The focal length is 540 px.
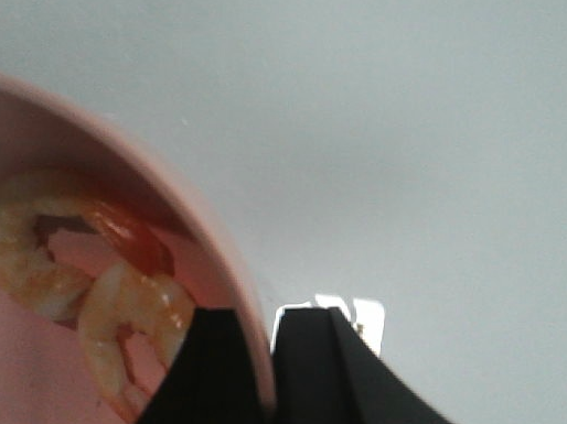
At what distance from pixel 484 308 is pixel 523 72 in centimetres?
8.5

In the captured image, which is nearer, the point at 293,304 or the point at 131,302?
the point at 131,302

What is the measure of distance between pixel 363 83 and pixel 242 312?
4.29 inches

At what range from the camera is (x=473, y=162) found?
7.70 inches

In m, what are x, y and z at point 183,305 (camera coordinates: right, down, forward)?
(-0.027, 0.025, 0.146)

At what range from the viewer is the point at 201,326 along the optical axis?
0.10 metres

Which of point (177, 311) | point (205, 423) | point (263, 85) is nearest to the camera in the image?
point (205, 423)

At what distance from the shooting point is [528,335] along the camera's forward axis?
20.6 centimetres

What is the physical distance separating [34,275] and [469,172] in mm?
146

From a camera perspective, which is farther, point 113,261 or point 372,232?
point 372,232

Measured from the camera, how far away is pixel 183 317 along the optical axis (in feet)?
0.48

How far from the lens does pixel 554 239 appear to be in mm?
202

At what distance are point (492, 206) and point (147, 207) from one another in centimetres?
12.3

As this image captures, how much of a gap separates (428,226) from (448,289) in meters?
0.02

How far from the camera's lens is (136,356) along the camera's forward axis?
0.505 ft

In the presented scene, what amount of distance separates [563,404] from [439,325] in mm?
57

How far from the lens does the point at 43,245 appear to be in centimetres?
15.1

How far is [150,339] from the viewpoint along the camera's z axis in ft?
0.49

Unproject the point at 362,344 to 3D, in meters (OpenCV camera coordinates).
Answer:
(0.014, 0.023, 0.096)

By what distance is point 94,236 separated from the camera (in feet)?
0.49

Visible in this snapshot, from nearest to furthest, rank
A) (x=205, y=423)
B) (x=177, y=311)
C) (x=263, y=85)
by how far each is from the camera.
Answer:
(x=205, y=423) < (x=177, y=311) < (x=263, y=85)

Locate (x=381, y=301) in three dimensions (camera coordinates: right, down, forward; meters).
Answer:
(0.035, 0.032, 0.200)

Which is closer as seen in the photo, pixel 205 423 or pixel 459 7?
pixel 205 423
